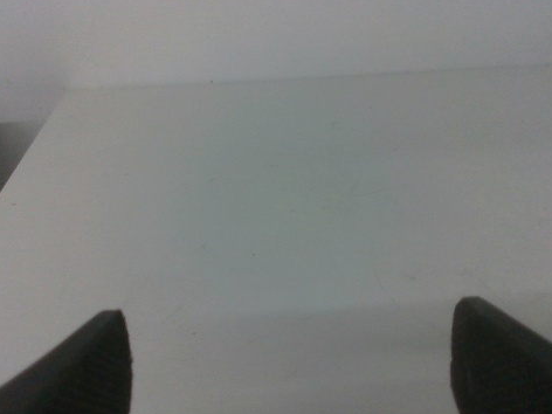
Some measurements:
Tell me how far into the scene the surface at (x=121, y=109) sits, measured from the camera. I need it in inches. 23.4 inches.
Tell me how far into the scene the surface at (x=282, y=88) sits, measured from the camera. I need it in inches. 24.4 inches.
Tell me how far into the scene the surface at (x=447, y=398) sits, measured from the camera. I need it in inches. 10.7 inches.
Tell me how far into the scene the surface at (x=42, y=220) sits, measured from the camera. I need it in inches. 16.7 inches.
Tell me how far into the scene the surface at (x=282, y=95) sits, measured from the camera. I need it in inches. 23.6 inches.
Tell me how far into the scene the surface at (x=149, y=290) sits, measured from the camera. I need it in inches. 13.8 inches.
